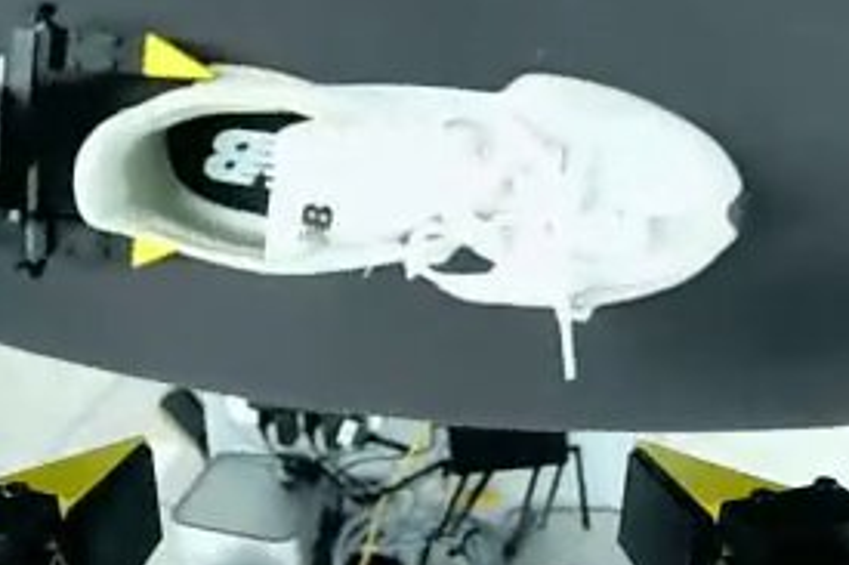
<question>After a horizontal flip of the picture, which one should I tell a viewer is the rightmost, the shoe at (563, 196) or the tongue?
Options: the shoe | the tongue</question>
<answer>the tongue</answer>
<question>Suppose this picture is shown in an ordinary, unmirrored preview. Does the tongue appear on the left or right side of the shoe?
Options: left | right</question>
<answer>left</answer>
